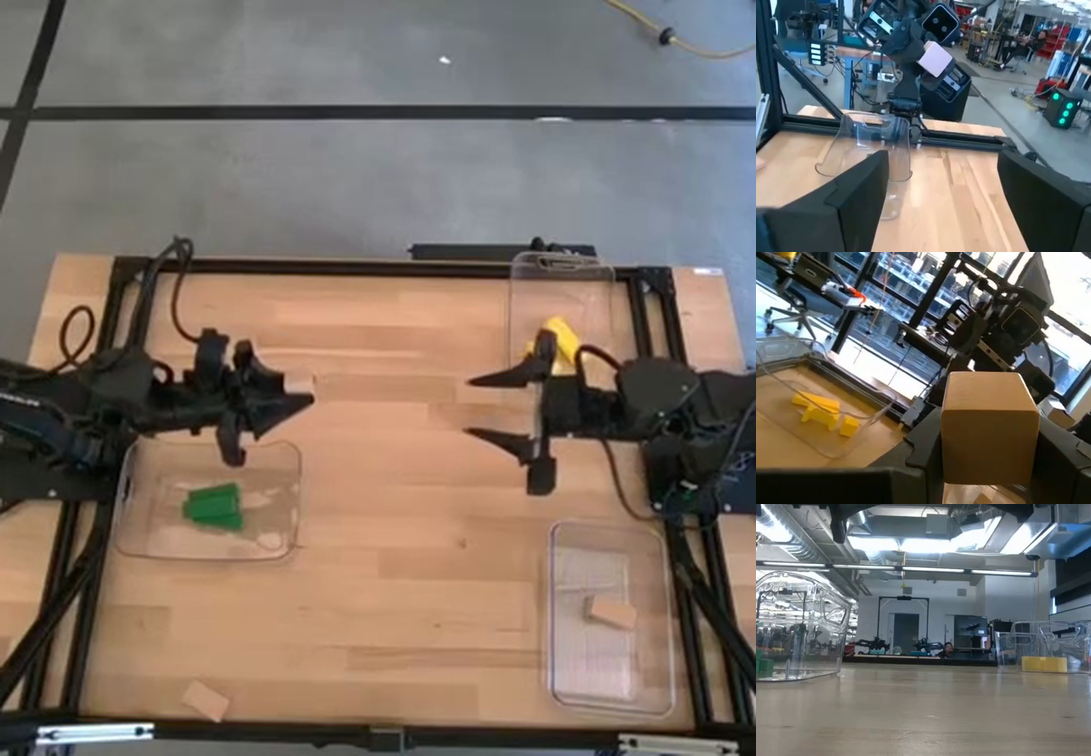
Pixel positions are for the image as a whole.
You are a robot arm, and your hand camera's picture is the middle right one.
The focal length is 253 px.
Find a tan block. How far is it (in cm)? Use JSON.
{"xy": [987, 427], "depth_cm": 8.0}
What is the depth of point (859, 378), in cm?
75.6
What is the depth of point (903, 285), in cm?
336.7
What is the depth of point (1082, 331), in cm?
340.8
